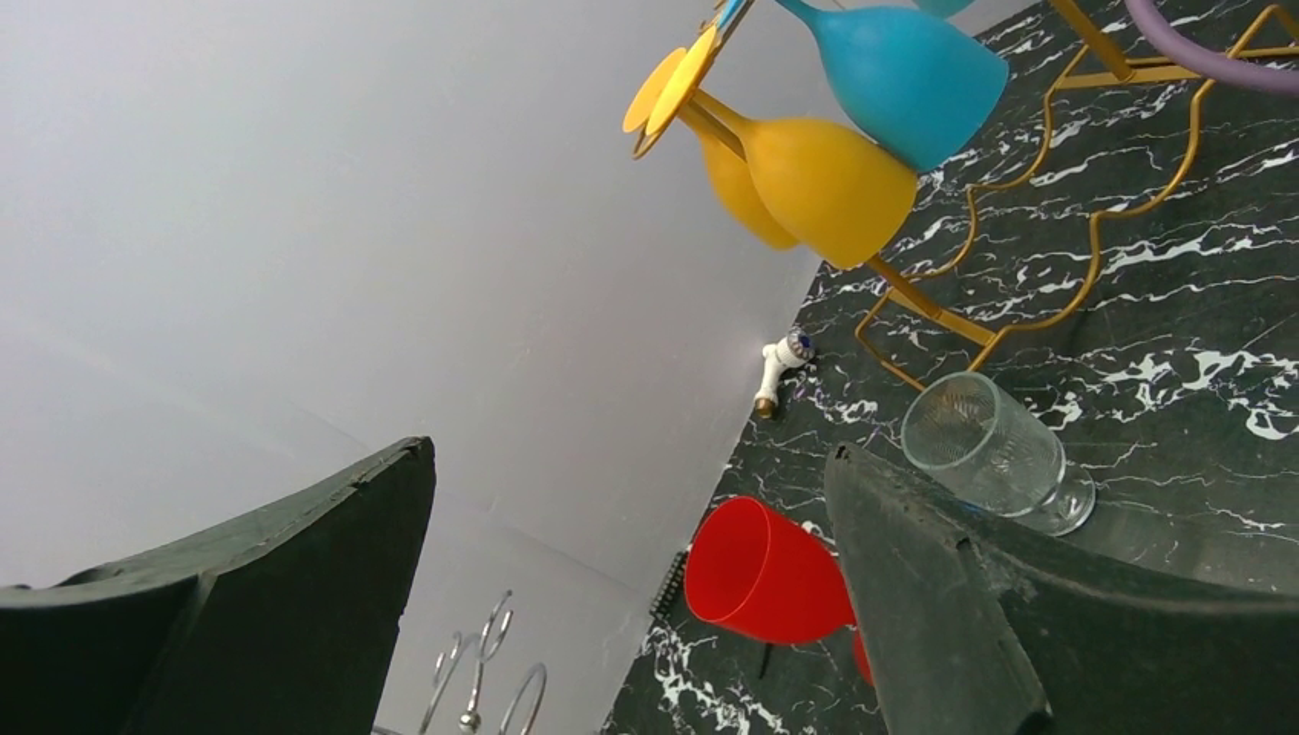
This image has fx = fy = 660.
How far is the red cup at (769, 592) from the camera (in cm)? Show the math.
Actual size ≈ 7.3 cm
Endpoints: (754, 637), (794, 524)
Size in pixels = √((794 − 754)² + (637 − 524)²) = 120 px
Depth = focal length × actual size ÷ size in pixels = 660 × 7.3 ÷ 120 = 40.1 cm
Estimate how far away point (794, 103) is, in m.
0.852
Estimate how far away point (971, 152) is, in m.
0.710
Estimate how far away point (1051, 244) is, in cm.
55.5
